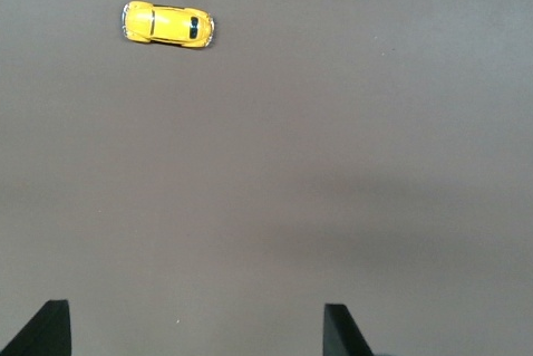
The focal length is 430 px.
How far is it, along the gripper's heading, from the fingertips to the small yellow car?
approx. 379 mm

I need to center on the small yellow car. Shift left or right?
left

In the wrist camera's image, what's the vertical gap between the small yellow car and the gripper's pointing direction?
177 mm up

